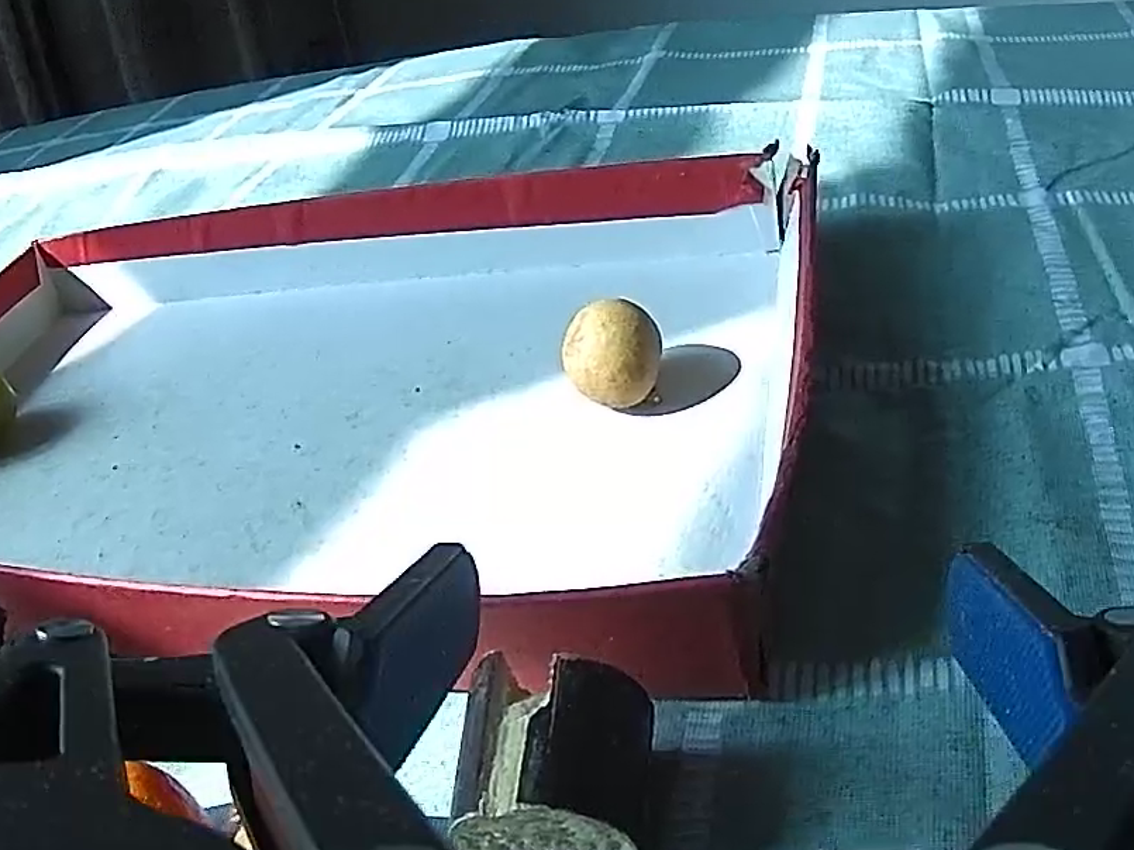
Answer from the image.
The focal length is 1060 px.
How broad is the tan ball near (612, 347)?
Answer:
1.1 inches
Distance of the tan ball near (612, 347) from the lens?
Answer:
11.1 inches
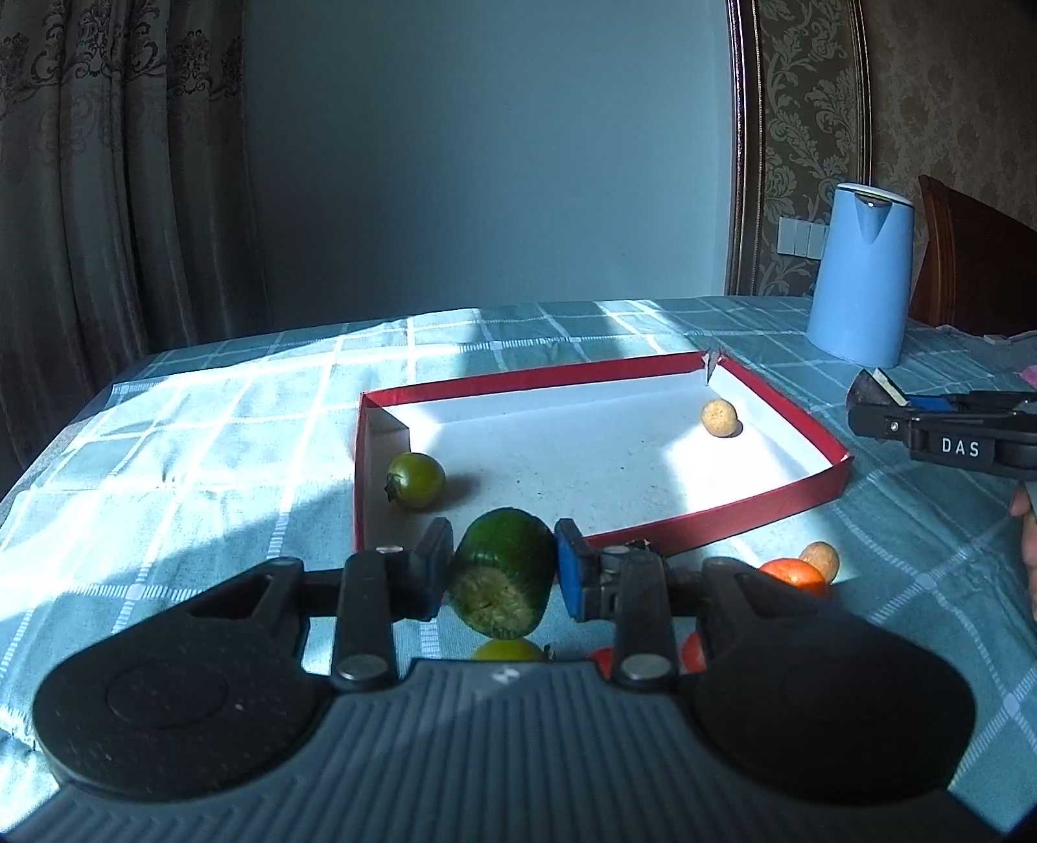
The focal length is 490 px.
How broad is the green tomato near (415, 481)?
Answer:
1.3 inches
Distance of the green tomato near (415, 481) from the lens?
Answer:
11.0 inches
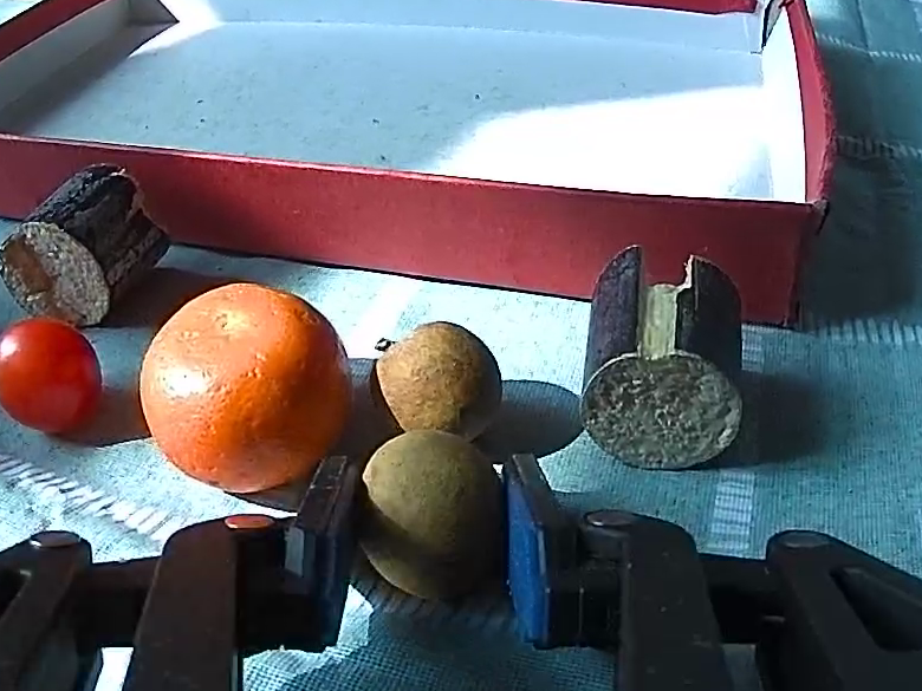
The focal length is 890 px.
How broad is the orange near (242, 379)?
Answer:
1.7 inches
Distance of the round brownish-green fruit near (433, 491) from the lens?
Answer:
5.0 inches
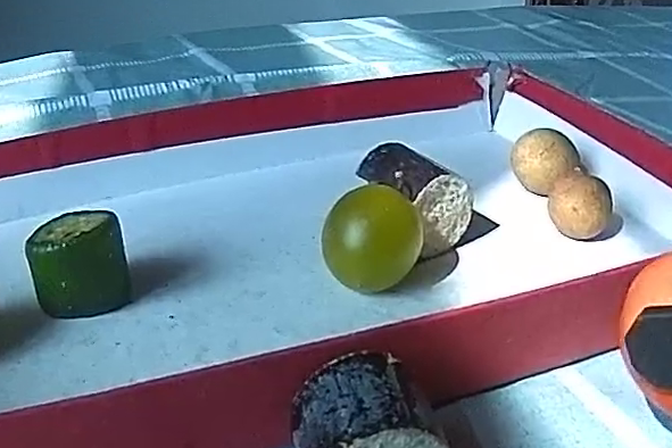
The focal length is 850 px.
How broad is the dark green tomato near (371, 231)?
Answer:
1.3 inches
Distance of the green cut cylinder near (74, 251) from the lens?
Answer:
10.4 inches
